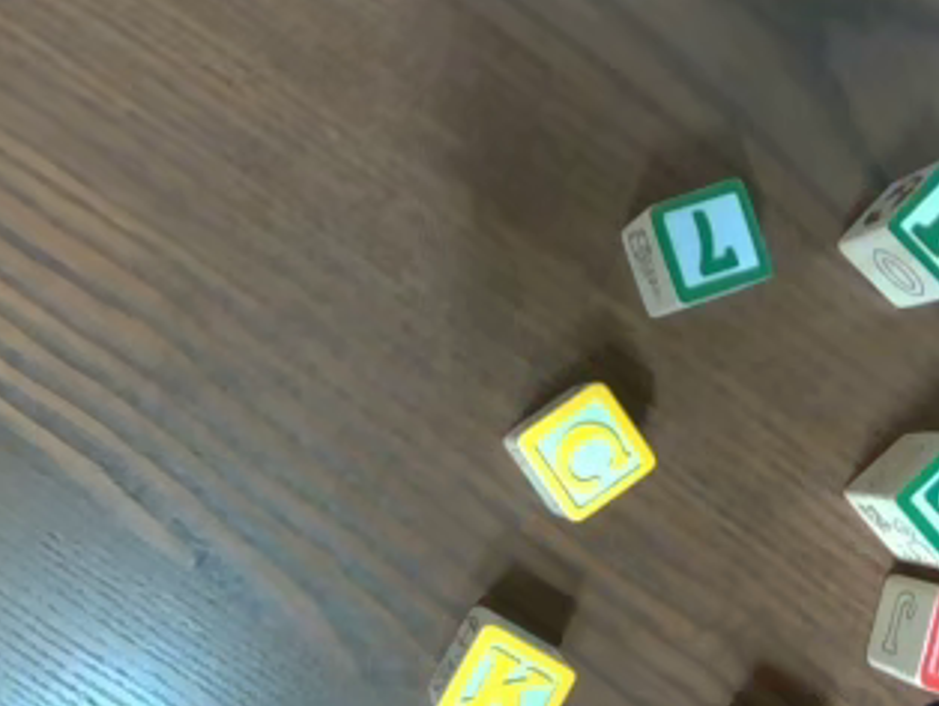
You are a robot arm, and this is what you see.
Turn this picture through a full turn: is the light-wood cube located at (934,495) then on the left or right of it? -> right
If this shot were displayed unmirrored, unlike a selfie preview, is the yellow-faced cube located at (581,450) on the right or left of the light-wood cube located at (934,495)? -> left
